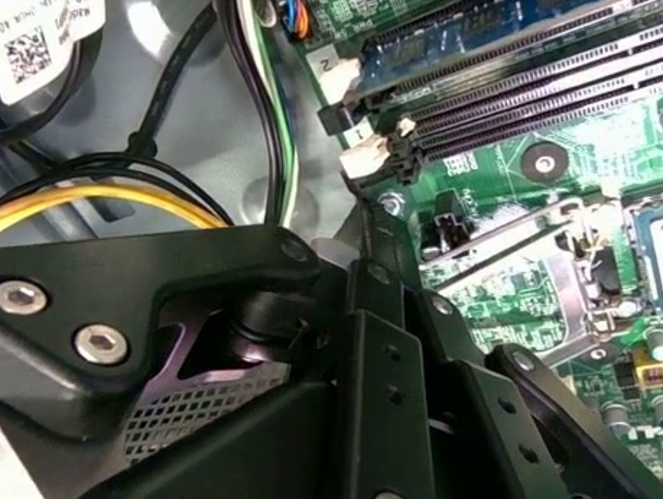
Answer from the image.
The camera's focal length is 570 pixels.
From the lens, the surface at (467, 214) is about 0.17 meters away.
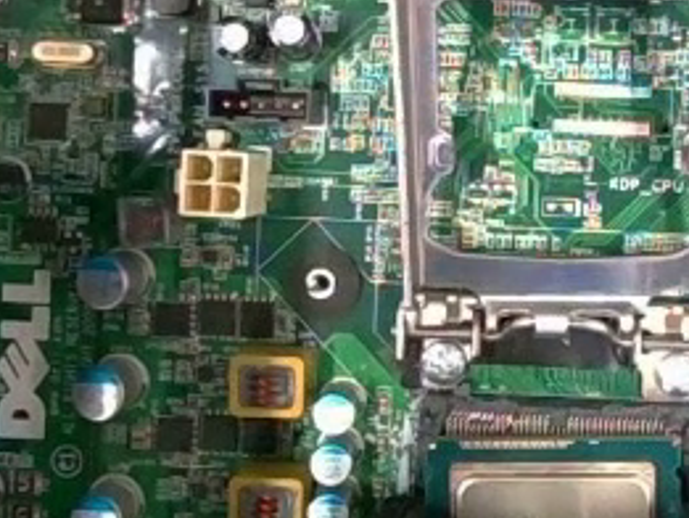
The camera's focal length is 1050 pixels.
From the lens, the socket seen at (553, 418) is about 0.16 meters away.
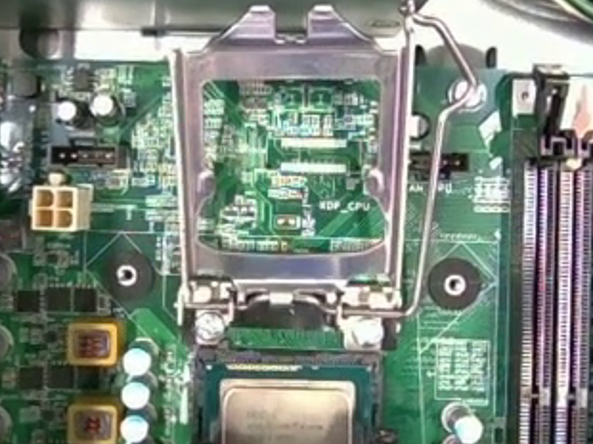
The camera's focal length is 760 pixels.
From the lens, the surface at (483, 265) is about 0.18 meters away.
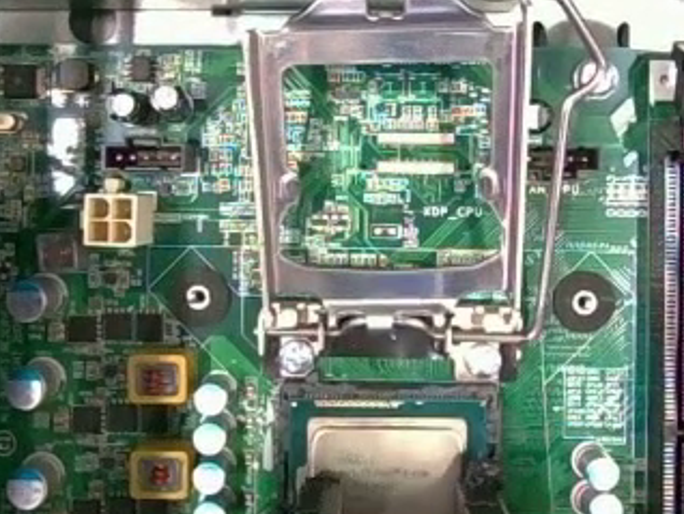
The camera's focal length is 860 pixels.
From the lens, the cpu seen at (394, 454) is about 0.17 meters away.
